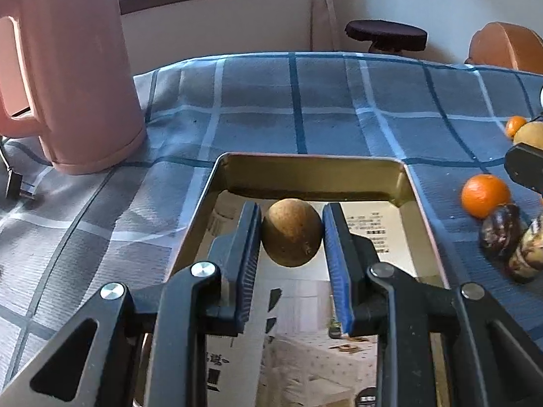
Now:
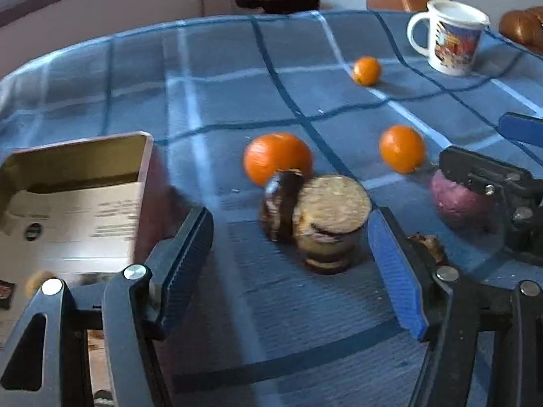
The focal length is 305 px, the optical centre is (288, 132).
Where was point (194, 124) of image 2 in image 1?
[399, 154]
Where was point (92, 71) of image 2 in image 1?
[273, 83]
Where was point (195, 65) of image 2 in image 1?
[379, 98]
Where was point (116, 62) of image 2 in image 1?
[300, 80]
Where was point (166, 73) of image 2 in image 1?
[353, 101]
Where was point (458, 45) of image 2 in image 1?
out of view
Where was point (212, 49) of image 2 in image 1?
[392, 86]
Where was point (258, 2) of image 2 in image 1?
[368, 35]
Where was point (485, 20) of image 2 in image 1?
out of view
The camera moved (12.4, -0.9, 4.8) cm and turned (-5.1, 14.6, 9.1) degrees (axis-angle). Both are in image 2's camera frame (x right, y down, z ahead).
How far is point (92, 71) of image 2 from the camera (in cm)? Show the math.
In image 1: (273, 83)
Lens distortion: too large to triangulate
Estimated depth: about 33.1 cm
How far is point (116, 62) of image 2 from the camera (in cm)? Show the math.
In image 1: (300, 80)
Lens distortion: too large to triangulate
Estimated depth: about 34.4 cm
